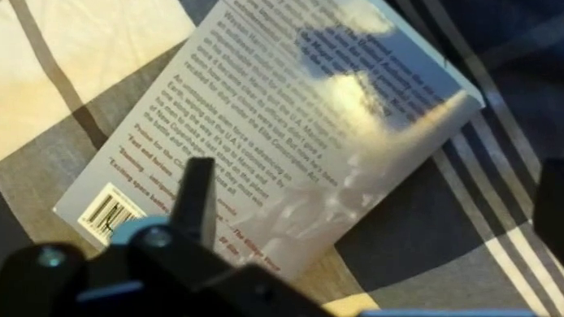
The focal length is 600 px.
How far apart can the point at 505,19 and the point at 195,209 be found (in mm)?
165

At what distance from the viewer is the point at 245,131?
0.820 ft

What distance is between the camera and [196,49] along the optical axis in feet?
0.787

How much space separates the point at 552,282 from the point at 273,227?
129mm

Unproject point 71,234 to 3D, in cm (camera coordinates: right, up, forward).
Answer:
(-11.5, -4.1, 32.5)

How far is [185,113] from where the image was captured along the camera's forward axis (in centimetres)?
25.2

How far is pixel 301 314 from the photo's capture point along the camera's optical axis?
0.089 m

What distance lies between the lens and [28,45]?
30.2 centimetres

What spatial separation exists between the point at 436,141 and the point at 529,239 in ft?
0.232

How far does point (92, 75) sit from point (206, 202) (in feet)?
0.598

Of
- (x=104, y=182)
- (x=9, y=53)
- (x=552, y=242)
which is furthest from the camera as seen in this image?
(x=9, y=53)

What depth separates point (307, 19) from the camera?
226 millimetres

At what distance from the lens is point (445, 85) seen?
0.231 m

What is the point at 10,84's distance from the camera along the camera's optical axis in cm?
31.2

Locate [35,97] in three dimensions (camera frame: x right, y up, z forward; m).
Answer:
(-0.130, 0.032, 0.307)

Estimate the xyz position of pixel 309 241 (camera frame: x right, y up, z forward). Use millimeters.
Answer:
(12, -36, 265)

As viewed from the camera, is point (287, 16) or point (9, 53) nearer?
point (287, 16)

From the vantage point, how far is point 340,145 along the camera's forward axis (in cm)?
24.6

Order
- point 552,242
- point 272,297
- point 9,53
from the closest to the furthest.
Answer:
point 272,297 → point 552,242 → point 9,53

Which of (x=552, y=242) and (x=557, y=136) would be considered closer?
(x=552, y=242)

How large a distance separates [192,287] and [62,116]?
9.24 inches

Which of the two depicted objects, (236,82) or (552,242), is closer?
(552,242)

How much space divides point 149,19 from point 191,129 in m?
0.061
